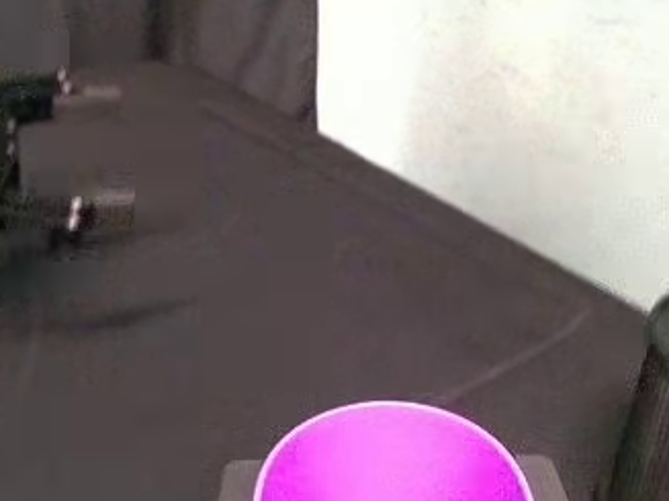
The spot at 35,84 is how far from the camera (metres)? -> 0.413 m
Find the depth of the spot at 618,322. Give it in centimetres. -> 47.0 cm
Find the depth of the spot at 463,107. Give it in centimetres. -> 96.5 cm
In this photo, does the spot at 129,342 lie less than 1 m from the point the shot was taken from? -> Yes
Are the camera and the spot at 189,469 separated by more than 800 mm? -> No
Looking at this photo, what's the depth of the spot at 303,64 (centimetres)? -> 93.6 cm
